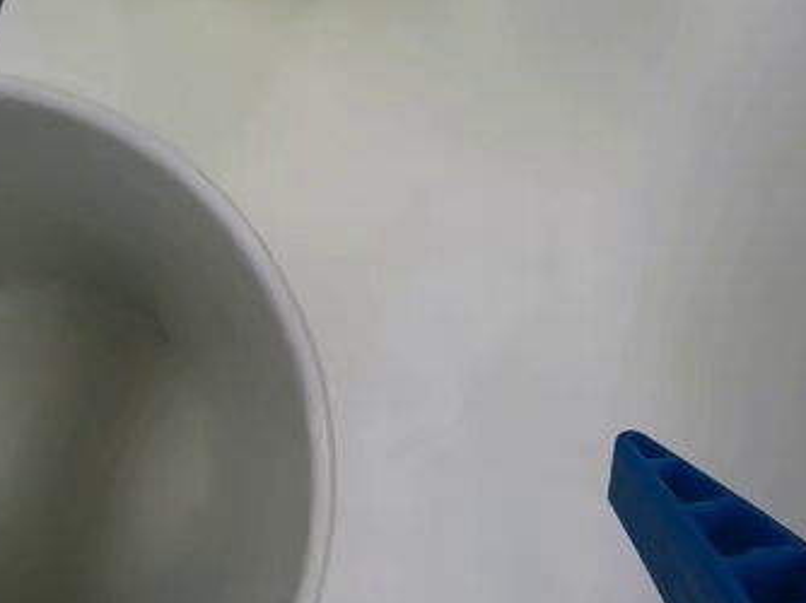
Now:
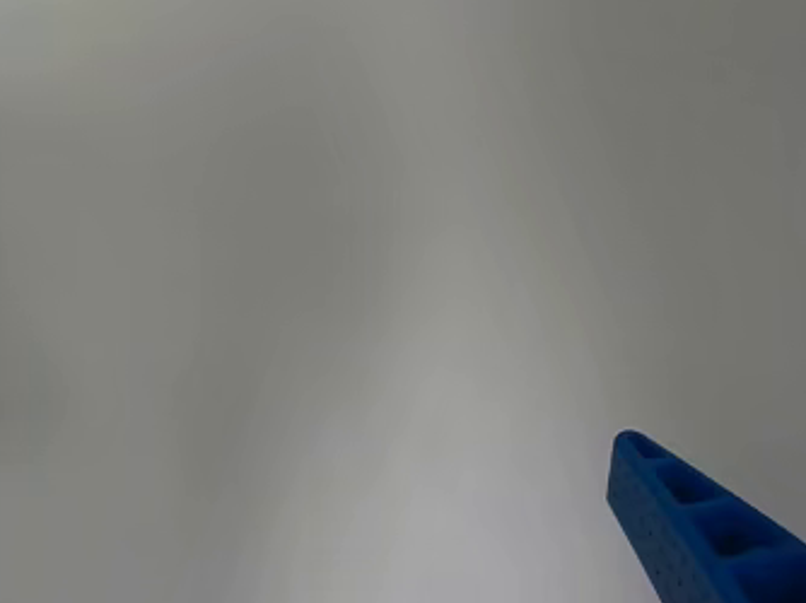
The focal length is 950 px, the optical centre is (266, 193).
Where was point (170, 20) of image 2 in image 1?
[415, 288]
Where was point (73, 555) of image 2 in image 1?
out of view
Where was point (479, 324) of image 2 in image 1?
out of view
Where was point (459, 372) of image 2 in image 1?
out of view
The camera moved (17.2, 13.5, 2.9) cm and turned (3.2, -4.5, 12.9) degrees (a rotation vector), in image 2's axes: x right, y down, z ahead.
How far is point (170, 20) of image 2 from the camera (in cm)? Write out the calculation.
Same point in image 1: (415, 288)
Lens distortion: small
Corrected for the turn = (415, 288) rotated by (-3.2, 4.5, -12.9) degrees = (517, 298)
Parallax in x = 517 - 170 = 347 px
Pixels from centre = 517 - 266 = 251 px
Depth = (focal length · move right - pixels from centre · move ahead) / parallax = (950 · 17.2 - 251 · 2.9) / 347 = (16340 - 727.9) / 347 = 15612.1 / 347 = 45.0 cm
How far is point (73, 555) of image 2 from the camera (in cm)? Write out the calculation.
Same point in image 1: out of view, so can't triangulate
Estimated depth ≈ 37.5 cm
